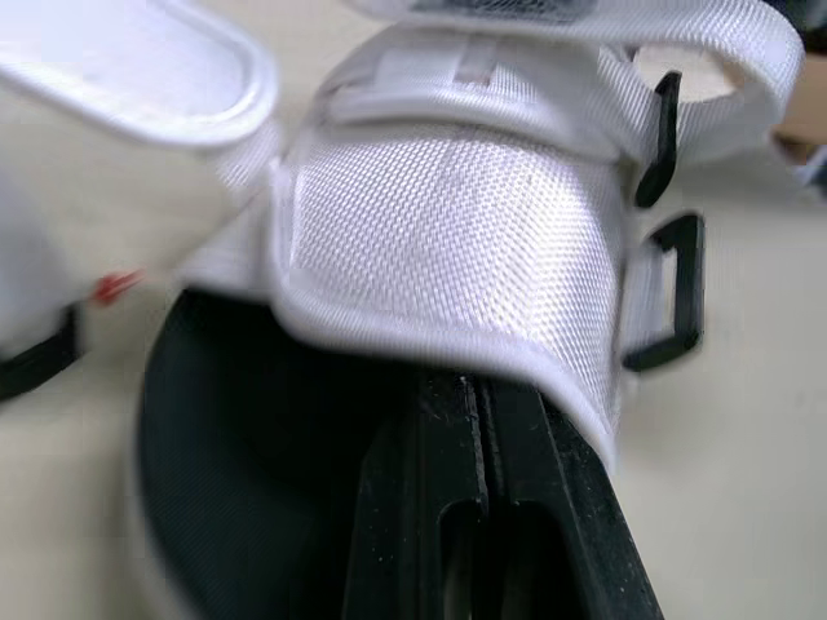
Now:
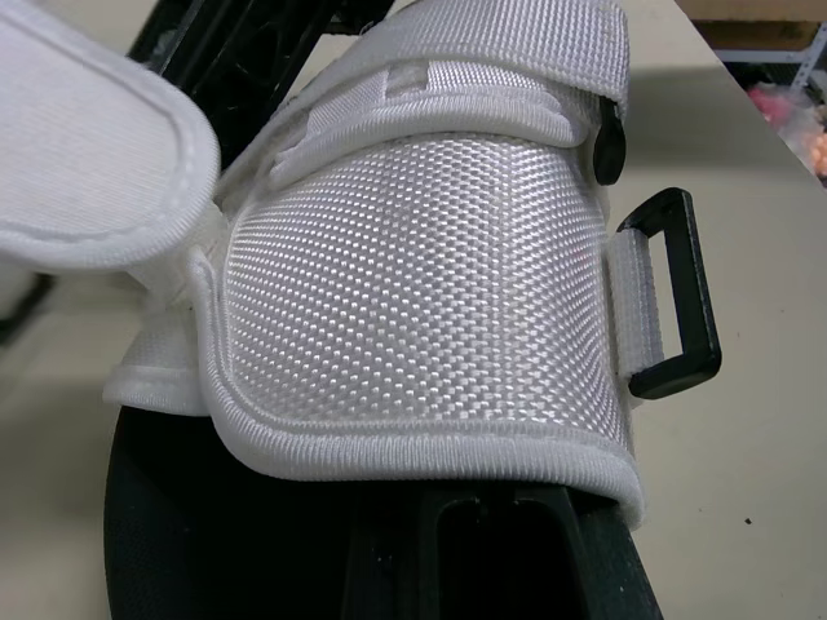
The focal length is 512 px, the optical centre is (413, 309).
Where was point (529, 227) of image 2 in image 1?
moved
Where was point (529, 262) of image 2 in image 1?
moved
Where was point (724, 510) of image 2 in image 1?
out of view
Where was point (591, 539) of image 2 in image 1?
on the gripper
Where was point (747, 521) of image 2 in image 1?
out of view
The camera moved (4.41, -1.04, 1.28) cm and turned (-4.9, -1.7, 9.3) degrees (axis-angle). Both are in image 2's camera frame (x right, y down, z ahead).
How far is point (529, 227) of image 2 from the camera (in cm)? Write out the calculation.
Same point in image 1: it moved, so can't triangulate
Depth by eye ~ 7.2 cm
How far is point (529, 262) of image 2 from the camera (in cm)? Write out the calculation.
Same point in image 1: it moved, so can't triangulate
Depth by eye ~ 6.9 cm
